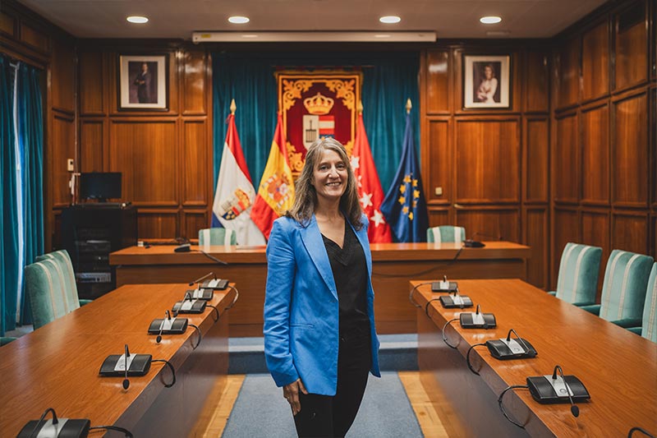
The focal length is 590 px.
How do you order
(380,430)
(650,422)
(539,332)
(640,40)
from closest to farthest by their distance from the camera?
(650,422), (539,332), (380,430), (640,40)

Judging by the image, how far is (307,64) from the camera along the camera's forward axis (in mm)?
6922

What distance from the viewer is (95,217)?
5988 mm

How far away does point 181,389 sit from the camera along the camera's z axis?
256 cm

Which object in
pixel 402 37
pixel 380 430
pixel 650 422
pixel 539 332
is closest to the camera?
pixel 650 422

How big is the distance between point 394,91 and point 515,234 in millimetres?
2207

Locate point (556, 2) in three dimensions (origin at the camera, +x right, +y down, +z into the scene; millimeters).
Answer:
(2127, -2016, 5527)

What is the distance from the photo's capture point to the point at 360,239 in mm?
2070

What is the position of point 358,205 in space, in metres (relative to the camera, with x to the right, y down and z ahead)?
(0.11, -0.05, 2.12)

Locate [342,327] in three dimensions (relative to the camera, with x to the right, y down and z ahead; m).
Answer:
(0.04, 0.36, 1.94)

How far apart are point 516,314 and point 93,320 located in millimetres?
2049

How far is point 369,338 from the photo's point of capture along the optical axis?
6.65 ft

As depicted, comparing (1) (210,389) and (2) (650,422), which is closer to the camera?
(2) (650,422)

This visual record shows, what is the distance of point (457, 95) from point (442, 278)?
2913 millimetres

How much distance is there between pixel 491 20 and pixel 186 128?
139 inches

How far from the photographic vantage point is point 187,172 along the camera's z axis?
6.87 meters

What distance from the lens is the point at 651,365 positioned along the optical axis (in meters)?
2.04

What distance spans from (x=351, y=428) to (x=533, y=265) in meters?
4.47

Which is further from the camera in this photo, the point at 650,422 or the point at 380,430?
the point at 380,430

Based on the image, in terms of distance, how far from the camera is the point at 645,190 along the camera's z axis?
5.06 meters

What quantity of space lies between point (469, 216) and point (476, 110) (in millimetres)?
1239

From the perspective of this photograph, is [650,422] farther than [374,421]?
No

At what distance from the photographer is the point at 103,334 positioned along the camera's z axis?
2.55m
